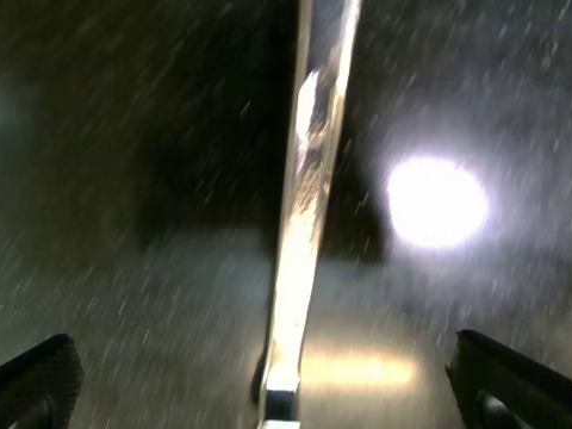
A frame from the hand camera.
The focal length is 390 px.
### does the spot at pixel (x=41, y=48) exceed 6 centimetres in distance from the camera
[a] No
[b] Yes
b

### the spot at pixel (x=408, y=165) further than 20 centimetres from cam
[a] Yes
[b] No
b

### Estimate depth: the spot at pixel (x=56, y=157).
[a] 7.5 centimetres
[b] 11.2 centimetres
b

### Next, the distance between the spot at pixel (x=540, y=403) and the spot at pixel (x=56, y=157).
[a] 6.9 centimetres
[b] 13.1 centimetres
b

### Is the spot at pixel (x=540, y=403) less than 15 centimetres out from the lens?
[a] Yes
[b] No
a

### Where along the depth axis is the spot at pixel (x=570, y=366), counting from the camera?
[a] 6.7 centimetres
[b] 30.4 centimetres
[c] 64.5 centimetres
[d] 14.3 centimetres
d

